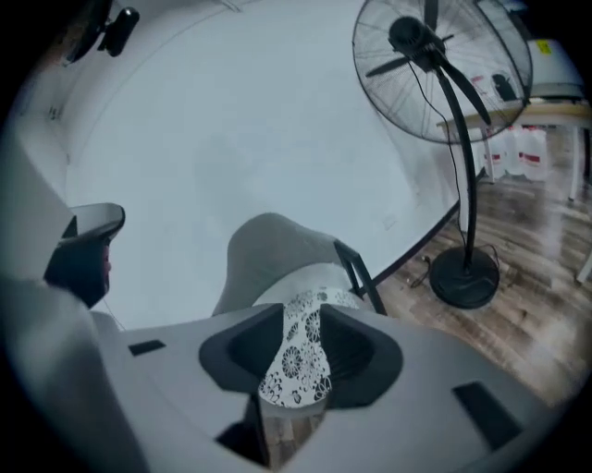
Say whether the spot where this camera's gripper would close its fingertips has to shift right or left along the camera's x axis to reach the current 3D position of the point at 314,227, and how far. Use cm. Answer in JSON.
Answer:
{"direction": "right", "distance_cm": 7.3}

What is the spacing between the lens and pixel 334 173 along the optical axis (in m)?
0.61

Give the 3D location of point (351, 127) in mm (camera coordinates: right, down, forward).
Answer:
(251, -527, 556)

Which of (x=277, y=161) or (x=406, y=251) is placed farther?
(x=406, y=251)

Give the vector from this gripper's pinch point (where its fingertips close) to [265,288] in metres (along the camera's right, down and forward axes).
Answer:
(-0.138, 0.169, 0.454)

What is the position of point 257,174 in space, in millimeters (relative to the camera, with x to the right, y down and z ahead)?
(-186, -271, 564)

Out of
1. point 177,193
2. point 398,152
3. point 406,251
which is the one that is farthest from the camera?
point 406,251

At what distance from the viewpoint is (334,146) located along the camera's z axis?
57.4cm

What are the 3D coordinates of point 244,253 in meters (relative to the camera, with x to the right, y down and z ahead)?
(-0.225, 0.070, 0.541)

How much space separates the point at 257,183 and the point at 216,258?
419 mm

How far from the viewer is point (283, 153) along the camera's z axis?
55.4 cm

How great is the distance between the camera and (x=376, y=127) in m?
0.57

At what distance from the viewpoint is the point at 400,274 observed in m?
0.81

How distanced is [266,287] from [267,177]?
1.555 ft

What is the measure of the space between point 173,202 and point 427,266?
1501 mm

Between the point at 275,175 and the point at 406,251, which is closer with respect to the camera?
the point at 275,175

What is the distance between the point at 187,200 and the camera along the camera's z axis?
538 millimetres

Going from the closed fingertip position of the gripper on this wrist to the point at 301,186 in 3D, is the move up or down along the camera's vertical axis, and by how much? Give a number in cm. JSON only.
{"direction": "up", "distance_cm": 27.9}

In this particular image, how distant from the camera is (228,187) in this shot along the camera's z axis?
0.56 m

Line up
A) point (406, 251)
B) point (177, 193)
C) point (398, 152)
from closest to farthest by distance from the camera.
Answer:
1. point (177, 193)
2. point (398, 152)
3. point (406, 251)

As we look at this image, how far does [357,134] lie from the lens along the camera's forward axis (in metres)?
0.57

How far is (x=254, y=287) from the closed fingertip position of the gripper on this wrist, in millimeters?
497

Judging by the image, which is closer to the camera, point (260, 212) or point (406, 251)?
point (260, 212)

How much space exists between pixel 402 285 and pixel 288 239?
786 millimetres

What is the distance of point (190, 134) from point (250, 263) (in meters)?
0.66

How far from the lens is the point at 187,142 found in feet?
1.51

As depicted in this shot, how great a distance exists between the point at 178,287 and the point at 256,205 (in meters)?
0.69
